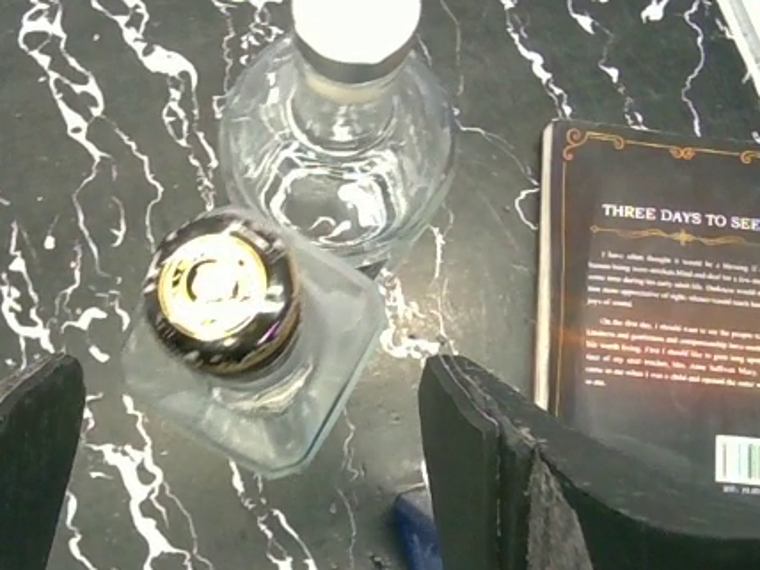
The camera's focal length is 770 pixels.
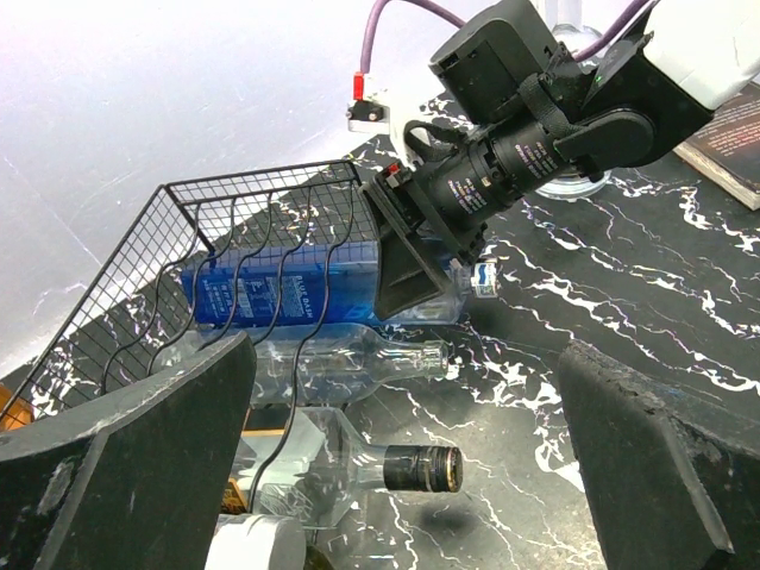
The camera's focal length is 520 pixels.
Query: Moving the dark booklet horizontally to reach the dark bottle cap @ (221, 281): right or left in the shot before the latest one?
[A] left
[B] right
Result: [A] left
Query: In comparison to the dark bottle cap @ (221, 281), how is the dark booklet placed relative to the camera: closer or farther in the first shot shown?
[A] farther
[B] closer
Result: [A] farther
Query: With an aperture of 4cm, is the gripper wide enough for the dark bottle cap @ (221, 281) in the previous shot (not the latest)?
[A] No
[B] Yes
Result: [B] Yes
